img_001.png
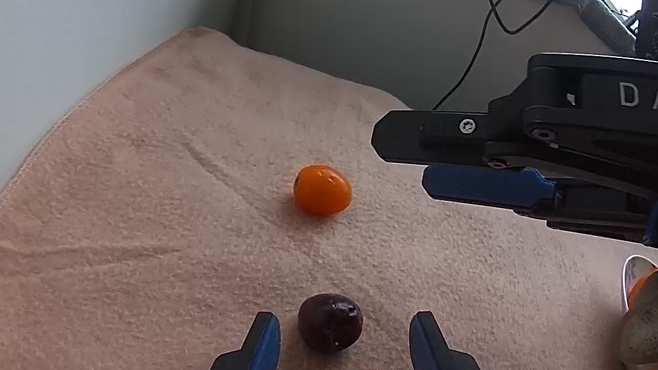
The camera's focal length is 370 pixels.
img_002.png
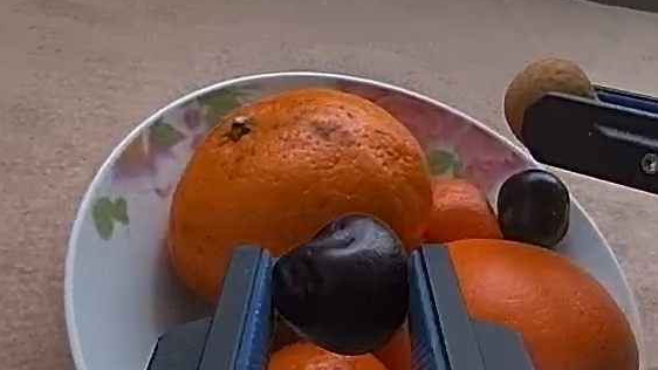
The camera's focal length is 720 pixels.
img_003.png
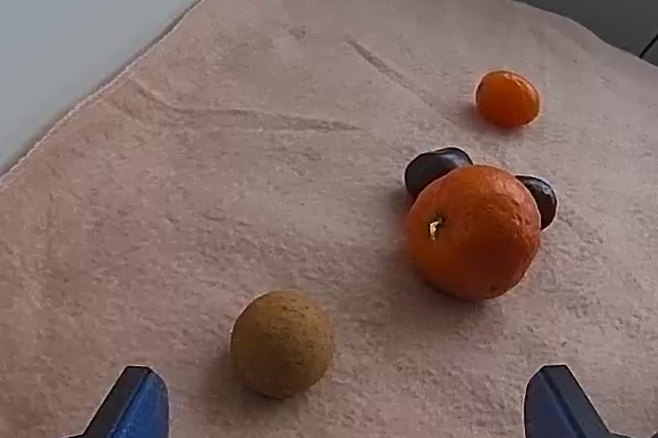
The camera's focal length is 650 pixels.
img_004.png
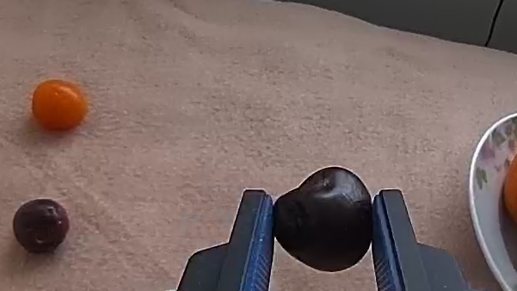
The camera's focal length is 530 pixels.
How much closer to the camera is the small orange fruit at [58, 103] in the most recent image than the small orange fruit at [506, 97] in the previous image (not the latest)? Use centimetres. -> 4.2
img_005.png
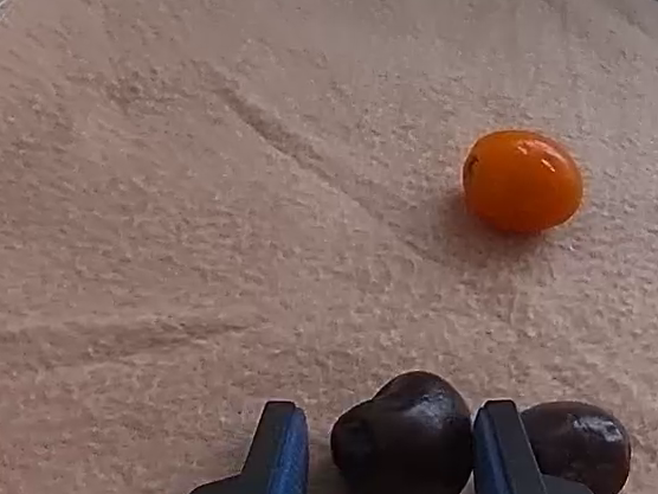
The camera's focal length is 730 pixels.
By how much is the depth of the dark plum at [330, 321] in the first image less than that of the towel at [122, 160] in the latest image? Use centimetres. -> 2.4
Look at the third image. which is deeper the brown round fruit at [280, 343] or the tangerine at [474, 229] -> tangerine
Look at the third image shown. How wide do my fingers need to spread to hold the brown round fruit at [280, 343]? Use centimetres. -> 2.6
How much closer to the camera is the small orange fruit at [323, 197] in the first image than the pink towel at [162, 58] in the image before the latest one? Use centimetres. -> 12.4
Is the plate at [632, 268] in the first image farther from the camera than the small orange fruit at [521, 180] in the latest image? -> Yes.
